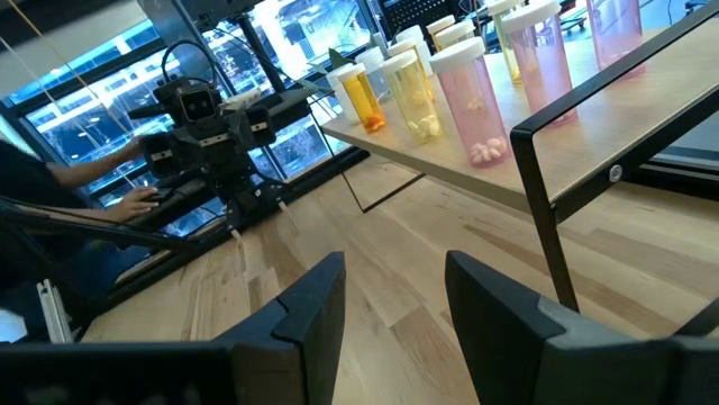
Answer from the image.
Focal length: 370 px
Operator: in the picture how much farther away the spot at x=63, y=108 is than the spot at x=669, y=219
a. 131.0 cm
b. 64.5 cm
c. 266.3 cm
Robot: c
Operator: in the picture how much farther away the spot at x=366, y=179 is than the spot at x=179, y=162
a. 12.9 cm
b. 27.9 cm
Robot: a
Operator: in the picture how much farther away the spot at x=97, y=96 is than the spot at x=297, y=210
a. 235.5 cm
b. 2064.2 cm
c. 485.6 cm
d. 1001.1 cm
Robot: a
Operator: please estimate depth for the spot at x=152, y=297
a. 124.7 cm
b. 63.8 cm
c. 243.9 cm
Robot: b
